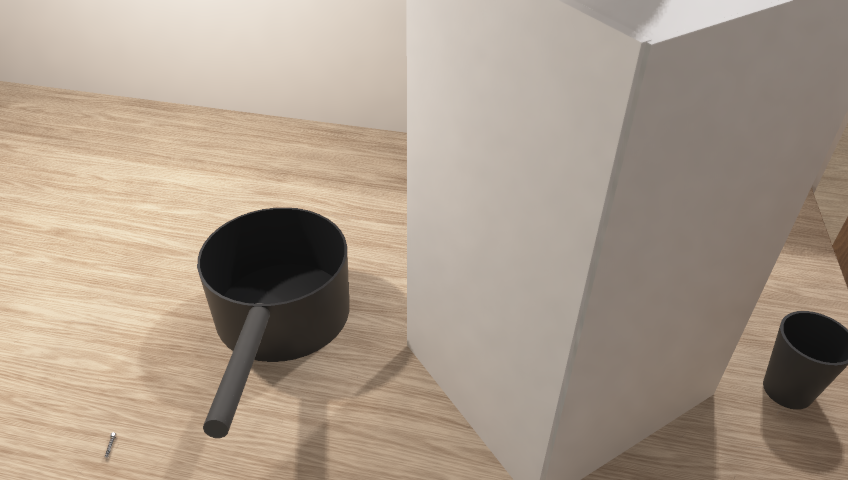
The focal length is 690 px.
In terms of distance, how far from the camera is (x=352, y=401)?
755 mm

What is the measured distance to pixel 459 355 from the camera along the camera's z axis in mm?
696

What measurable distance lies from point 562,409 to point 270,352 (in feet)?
1.19

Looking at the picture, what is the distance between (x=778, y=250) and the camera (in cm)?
62.6

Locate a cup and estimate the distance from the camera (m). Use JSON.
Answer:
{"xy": [801, 372], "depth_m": 0.711}

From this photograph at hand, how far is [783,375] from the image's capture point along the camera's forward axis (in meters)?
0.73

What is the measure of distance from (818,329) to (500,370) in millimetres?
378

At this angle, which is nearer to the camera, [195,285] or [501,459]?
[501,459]

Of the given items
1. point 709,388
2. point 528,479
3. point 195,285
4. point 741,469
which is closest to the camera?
point 528,479

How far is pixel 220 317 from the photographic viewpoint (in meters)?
0.77

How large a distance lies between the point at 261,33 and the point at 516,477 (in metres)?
0.79

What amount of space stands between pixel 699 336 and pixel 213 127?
0.86 meters

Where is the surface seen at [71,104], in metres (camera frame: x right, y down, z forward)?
(-0.626, -0.241, 1.228)

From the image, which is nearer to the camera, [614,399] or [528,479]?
[614,399]

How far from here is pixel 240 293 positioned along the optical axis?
87.2cm

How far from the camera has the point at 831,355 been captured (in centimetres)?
74.3

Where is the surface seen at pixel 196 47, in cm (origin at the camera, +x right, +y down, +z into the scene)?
(-38.0, -32.1, 115.3)

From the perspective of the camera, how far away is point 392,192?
1.04 meters
